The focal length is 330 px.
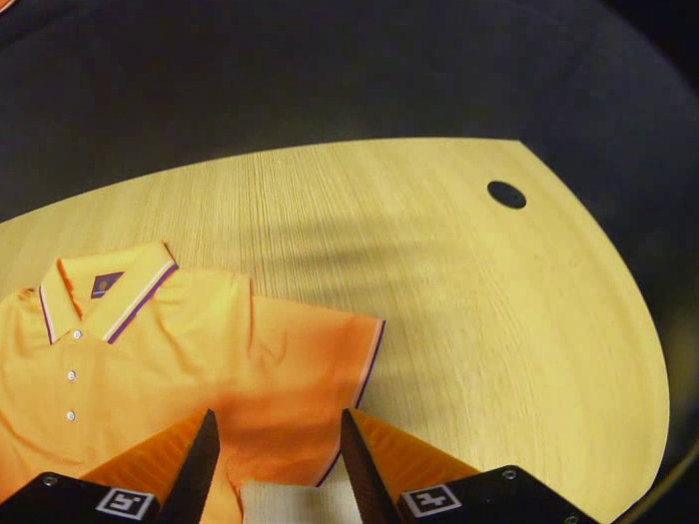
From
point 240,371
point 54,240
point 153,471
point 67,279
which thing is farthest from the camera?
point 54,240

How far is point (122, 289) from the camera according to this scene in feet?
0.780

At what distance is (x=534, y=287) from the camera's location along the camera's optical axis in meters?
0.282

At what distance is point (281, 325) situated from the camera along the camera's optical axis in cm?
24.3

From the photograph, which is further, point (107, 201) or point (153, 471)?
point (107, 201)

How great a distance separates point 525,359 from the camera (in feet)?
0.769

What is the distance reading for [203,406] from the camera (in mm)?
188

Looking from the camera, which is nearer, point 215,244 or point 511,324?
point 511,324

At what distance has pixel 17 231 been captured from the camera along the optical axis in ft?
0.977

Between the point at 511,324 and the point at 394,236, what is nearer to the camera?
the point at 511,324

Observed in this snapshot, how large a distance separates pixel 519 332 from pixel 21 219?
0.708m

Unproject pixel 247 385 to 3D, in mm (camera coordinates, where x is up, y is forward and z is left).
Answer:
(-102, 207, 71)

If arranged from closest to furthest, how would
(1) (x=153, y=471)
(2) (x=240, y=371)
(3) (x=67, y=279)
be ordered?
1. (1) (x=153, y=471)
2. (2) (x=240, y=371)
3. (3) (x=67, y=279)

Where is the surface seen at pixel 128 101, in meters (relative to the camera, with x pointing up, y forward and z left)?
(0.215, 0.252, 0.230)

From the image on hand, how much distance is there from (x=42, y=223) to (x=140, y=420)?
393 millimetres

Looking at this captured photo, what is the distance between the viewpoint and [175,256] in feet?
0.931

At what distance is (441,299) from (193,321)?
20.9 centimetres

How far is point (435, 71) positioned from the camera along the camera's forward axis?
1.028 ft

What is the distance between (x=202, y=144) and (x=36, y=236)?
0.962 feet

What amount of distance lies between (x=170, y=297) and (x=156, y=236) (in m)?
0.105

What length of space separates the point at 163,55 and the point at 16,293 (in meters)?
0.354

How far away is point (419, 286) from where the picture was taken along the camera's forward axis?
0.276 meters

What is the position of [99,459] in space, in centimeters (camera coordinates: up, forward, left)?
(-17.4, 14.1, 17.9)
